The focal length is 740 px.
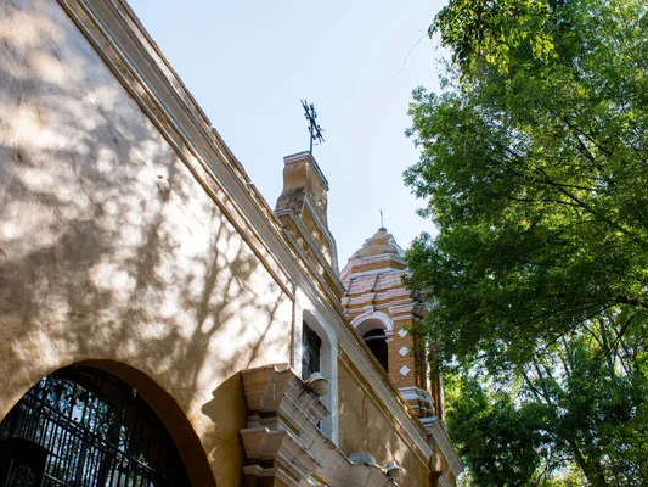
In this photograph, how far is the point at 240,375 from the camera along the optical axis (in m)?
6.75

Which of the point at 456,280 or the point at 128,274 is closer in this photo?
the point at 128,274

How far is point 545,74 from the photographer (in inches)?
363

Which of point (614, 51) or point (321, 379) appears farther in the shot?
point (614, 51)

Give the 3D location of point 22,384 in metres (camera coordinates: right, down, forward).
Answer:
(-1.67, 0.78, 4.08)

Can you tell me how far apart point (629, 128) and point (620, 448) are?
764cm

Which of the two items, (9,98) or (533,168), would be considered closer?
(9,98)

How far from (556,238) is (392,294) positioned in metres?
5.62

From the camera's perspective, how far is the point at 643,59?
9159 mm

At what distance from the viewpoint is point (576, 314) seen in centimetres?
944

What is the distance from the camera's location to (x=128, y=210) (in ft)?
17.9

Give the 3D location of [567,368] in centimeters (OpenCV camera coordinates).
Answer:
(574, 294, 1766)

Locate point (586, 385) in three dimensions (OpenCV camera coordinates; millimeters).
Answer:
(4116, 2221, 11735)

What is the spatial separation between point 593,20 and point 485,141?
7.23ft

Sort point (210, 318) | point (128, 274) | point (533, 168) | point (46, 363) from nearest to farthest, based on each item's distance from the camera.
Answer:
point (46, 363) < point (128, 274) < point (210, 318) < point (533, 168)

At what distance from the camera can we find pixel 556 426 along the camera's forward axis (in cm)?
1556

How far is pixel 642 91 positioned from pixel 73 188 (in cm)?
693

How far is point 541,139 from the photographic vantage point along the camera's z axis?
916 centimetres

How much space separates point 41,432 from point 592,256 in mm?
6533

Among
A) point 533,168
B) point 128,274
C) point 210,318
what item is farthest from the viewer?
point 533,168

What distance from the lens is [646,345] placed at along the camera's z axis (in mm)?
10785

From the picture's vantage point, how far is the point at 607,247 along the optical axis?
8629mm

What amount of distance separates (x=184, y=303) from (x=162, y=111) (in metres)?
1.64
